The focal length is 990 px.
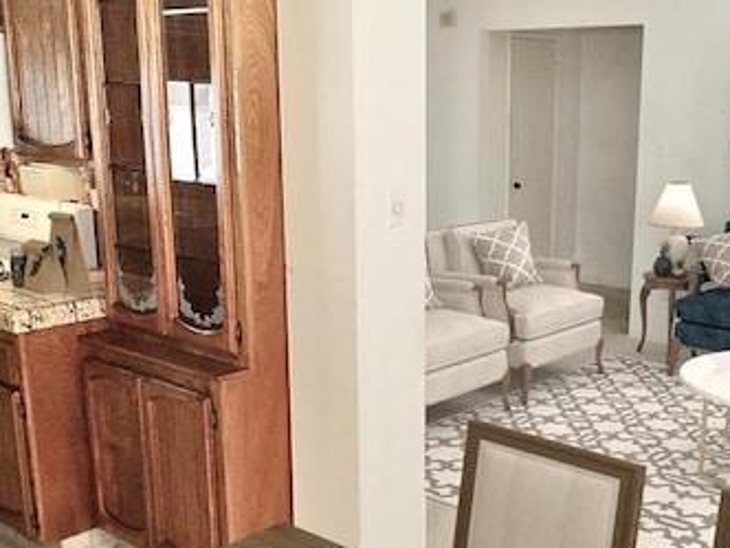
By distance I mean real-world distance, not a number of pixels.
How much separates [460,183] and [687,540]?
15.2 feet

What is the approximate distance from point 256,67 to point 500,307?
2.68 metres

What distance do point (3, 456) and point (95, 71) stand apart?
4.61 ft

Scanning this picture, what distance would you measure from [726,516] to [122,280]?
8.21 ft

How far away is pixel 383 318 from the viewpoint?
10.1 ft

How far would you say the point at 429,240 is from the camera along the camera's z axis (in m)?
5.75

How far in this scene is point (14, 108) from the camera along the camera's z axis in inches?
157

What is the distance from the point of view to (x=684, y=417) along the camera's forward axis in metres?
5.06

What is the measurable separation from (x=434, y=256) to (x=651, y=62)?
6.97 feet

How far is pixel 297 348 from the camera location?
3.22 metres

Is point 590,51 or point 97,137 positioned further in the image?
point 590,51

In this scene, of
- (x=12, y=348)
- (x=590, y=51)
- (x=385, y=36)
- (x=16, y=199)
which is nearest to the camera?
(x=385, y=36)

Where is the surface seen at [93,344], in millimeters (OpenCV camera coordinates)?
(-952, 254, 3626)

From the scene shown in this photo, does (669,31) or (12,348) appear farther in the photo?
(669,31)

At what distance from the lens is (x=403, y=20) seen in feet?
9.86

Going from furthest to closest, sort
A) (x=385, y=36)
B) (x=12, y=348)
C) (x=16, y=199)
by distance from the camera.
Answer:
(x=16, y=199)
(x=12, y=348)
(x=385, y=36)

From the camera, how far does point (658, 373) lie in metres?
5.93

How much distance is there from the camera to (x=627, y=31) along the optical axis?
7940mm

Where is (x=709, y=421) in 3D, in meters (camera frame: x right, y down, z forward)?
(1.79, 0.77, 4.97)

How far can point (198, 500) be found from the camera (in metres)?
3.25

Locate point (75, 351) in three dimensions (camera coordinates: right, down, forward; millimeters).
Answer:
(-1022, 280, 3657)

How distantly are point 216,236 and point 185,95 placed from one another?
17.7 inches

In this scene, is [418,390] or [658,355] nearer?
[418,390]
